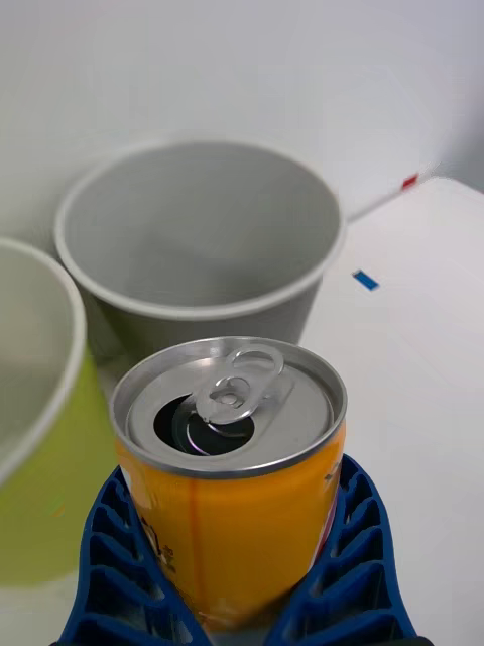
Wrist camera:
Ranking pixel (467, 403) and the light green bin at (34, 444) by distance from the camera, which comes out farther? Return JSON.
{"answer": "pixel (467, 403)"}

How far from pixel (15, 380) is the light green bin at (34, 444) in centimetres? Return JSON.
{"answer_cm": 17.5}

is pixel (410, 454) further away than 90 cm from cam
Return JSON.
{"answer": false}

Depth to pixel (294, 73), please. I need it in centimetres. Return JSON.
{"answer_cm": 38.8}

